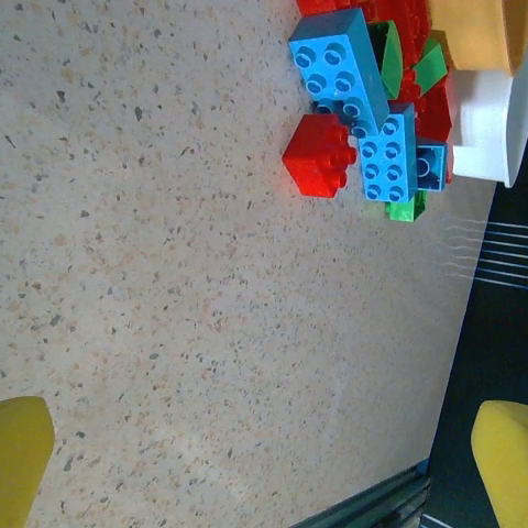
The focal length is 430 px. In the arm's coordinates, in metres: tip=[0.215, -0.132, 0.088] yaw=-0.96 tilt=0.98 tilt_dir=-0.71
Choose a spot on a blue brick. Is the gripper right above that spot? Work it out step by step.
Blue brick: pixel (329, 44)
Spot straight below the gripper: (61, 331)
Error right in the picture: about 0.129 m
Error up in the picture: about 0.102 m
Picture right, in the arm's axes = (cos(yaw), sin(yaw)) = (cos(-0.96), sin(-0.96)) = (0.574, -0.819)
Picture up, in the arm's axes = (-sin(yaw), cos(yaw)) = (0.819, 0.574)
Move = error right * picture right + error up * picture up = 0.129 * (0.574, -0.819) + 0.102 * (0.819, 0.574) = (0.158, -0.047) m
Goal = tip + move = (0.215, -0.132) + (0.158, -0.047) = (0.373, -0.179) m
Distance to move = sqrt(0.158^2 + (-0.047)^2) = 0.165 m
Lined up (within 0.02 m)? 0.165 >= 0.02, so no
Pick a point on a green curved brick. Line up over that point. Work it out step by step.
Green curved brick: pixel (383, 33)
Spot straight below the gripper: (61, 331)
Error right in the picture: about 0.177 m
Error up in the picture: about 0.115 m
Picture right, in the arm's axes = (cos(yaw), sin(yaw)) = (cos(-0.96), sin(-0.96)) = (0.574, -0.819)
Picture up, in the arm's axes = (-sin(yaw), cos(yaw)) = (0.819, 0.574)
Move = error right * picture right + error up * picture up = 0.177 * (0.574, -0.819) + 0.115 * (0.819, 0.574) = (0.196, -0.079) m
Goal = tip + move = (0.215, -0.132) + (0.196, -0.079) = (0.411, -0.211) m
Distance to move = sqrt(0.196^2 + (-0.079)^2) = 0.211 m
Lined up before moving (within 0.02 m)? 0.211 >= 0.02, so no
